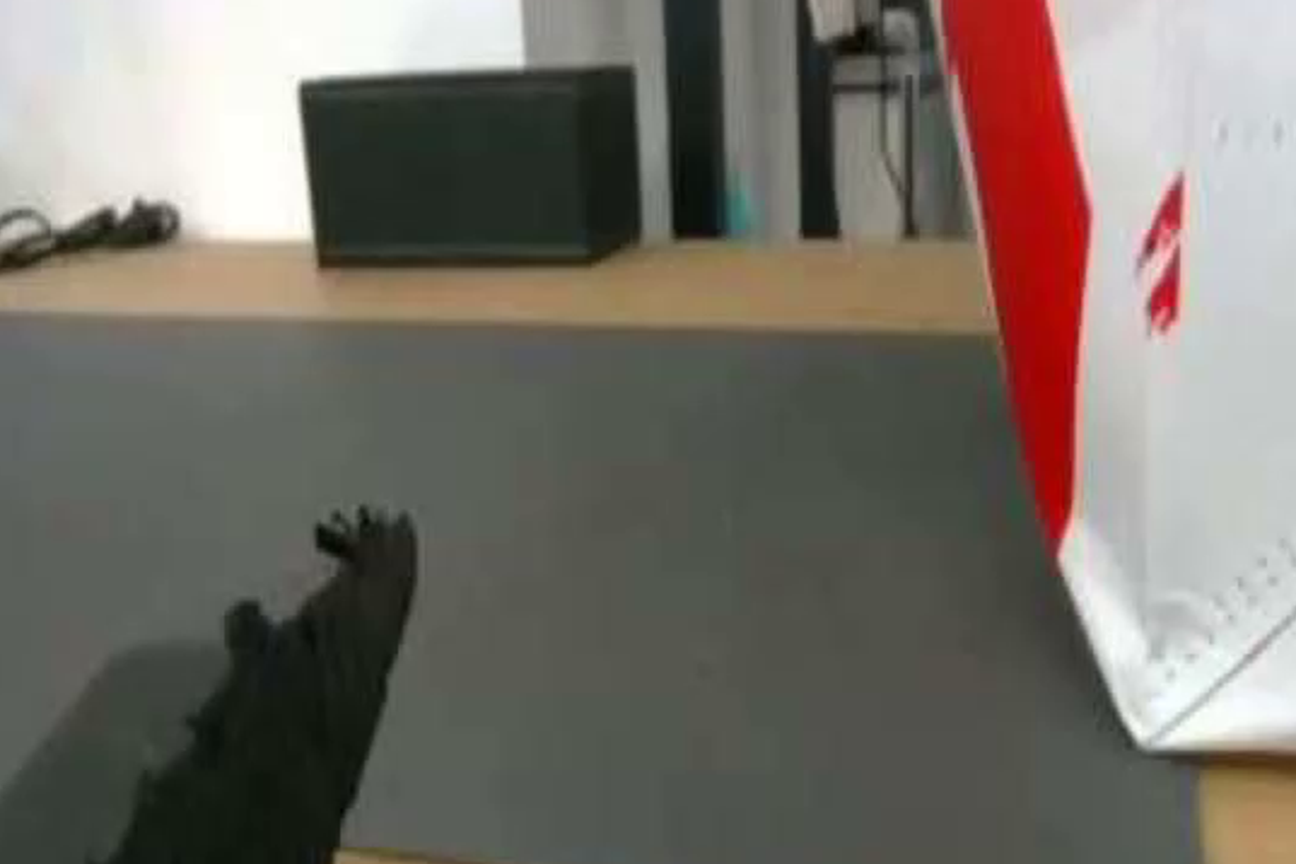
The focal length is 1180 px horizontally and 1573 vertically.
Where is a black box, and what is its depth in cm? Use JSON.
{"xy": [493, 162], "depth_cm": 77.5}
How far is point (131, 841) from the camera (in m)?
0.08
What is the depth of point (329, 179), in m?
0.80
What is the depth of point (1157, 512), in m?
0.24
